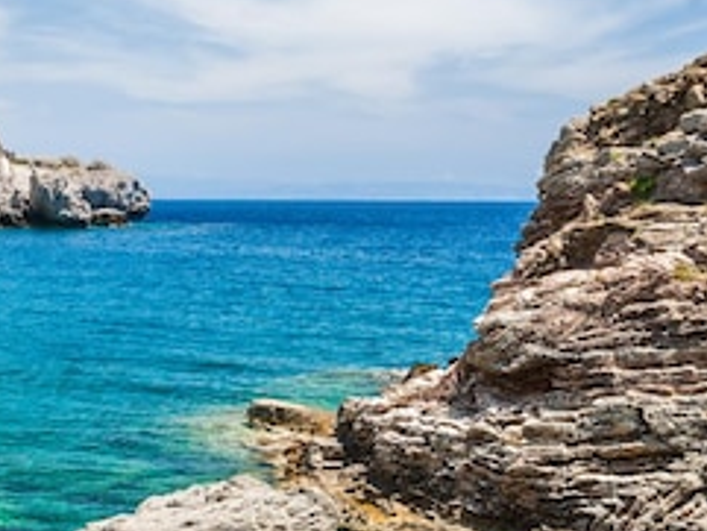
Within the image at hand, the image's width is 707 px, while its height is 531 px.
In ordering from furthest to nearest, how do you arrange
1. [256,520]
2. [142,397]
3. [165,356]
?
1. [165,356]
2. [142,397]
3. [256,520]

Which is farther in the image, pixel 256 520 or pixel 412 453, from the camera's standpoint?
pixel 412 453

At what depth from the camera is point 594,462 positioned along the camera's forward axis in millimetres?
22284

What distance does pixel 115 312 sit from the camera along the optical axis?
62.8m

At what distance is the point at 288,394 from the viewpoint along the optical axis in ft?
131

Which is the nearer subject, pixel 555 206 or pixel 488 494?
pixel 488 494

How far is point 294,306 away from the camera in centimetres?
7045

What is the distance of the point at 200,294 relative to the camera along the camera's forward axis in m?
75.0

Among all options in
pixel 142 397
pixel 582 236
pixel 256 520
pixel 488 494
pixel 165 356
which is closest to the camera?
pixel 256 520

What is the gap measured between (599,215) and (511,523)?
9482 millimetres

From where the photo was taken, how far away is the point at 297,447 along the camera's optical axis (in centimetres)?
2998

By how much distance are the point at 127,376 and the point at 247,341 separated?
12366 mm

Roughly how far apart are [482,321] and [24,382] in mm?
22094

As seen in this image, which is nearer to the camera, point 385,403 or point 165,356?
point 385,403

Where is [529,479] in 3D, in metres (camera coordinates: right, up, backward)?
(3.53, -4.53, -22.50)

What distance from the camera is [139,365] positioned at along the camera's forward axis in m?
44.6

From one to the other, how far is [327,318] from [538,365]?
41.7 meters

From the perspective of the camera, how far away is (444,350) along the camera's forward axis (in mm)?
53619

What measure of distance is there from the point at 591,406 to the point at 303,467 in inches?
329

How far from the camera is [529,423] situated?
2308 cm

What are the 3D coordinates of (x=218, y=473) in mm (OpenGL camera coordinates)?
(-3756, -5771, -27680)

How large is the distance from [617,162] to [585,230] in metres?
2.79

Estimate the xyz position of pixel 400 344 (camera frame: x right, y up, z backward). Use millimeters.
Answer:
(2180, -4206, -54937)
